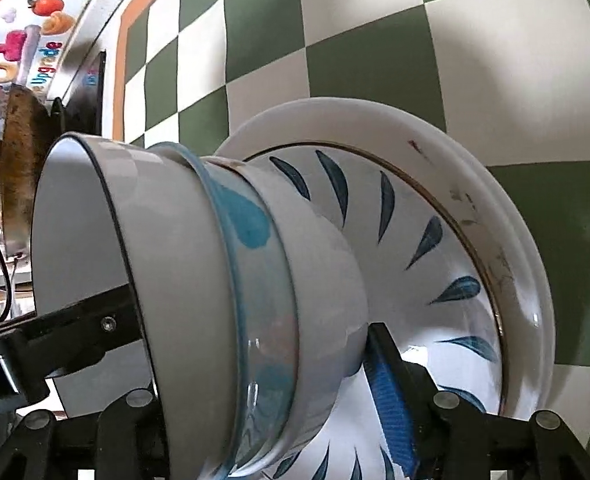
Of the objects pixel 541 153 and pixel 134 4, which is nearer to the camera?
pixel 541 153

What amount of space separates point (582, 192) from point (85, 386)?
227 mm

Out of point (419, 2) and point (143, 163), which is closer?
point (143, 163)

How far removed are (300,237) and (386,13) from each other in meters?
0.128

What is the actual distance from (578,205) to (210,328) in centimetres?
13.1

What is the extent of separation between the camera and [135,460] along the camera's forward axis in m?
0.057

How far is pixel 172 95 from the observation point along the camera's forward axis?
298 mm

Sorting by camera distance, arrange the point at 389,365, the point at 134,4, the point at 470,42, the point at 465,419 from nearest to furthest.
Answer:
1. the point at 465,419
2. the point at 389,365
3. the point at 470,42
4. the point at 134,4

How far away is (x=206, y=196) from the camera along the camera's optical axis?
0.287ft

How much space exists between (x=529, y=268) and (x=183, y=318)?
0.096 m

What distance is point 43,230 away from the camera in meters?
0.131

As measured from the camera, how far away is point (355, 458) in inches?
6.26

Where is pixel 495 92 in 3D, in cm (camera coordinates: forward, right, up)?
(12.0, 8.1, 5.9)

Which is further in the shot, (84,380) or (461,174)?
(84,380)

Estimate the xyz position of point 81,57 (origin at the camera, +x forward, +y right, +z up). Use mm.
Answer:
(560, -429, 366)

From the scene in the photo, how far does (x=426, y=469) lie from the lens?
6.5 cm

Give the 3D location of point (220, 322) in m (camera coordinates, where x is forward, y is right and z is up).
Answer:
(0.076, -0.016, -0.018)

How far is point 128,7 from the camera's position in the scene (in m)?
0.385

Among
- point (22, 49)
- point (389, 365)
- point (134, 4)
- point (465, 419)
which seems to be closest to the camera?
point (465, 419)

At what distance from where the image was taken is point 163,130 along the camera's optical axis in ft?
1.037

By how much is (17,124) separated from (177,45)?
0.312 meters

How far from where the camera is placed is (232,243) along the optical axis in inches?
3.28

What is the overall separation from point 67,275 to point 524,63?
0.710 ft
